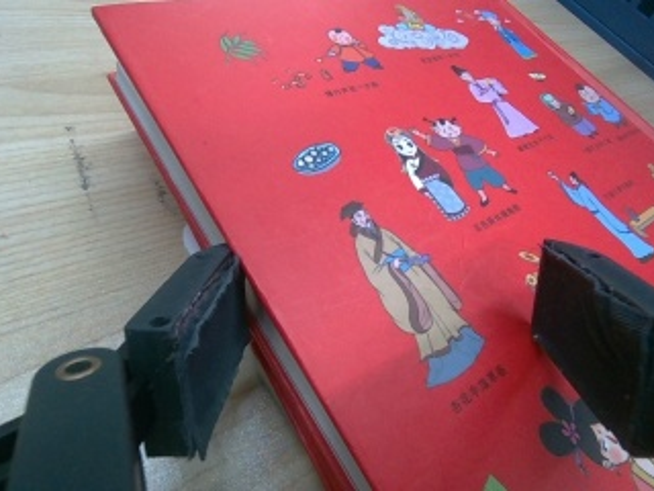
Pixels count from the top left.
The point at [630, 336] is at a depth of 0.06 metres.
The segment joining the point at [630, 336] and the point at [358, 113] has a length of 0.08 metres.
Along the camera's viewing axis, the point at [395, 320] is 0.09 metres out.
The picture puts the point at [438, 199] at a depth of 0.11 metres.
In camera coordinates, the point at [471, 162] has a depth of 0.12 metres.
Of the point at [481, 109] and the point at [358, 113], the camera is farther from the point at [481, 109].
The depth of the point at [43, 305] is 0.12 metres.
